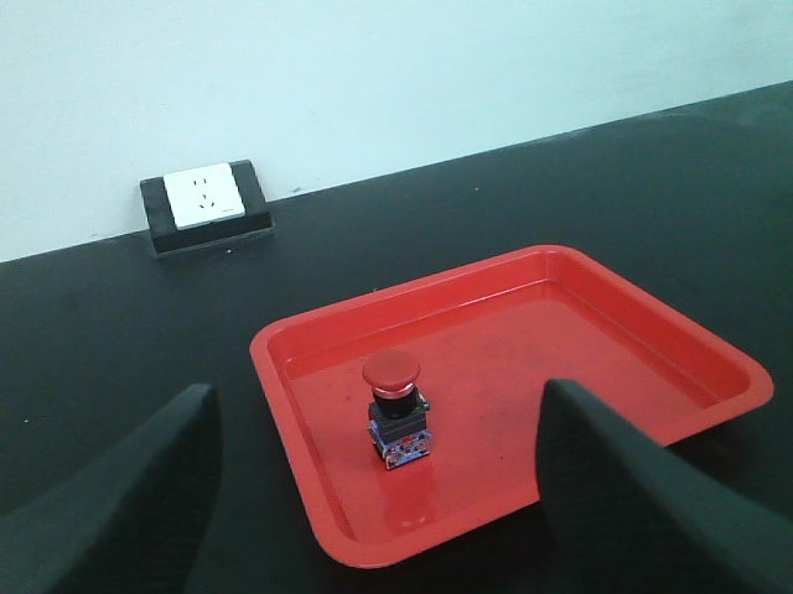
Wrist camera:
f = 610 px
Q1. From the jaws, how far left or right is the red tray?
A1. My estimate is 0.106 m right.

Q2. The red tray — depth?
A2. Approximately 0.558 m.

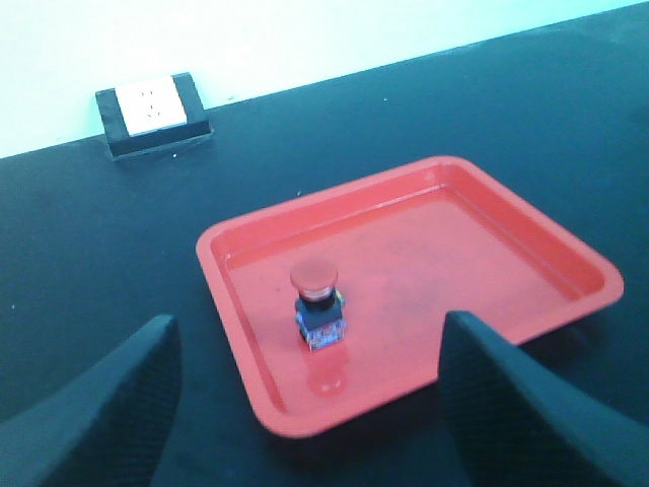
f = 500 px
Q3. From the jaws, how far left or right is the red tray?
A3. My estimate is 0.128 m right.

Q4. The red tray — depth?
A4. Approximately 0.538 m.

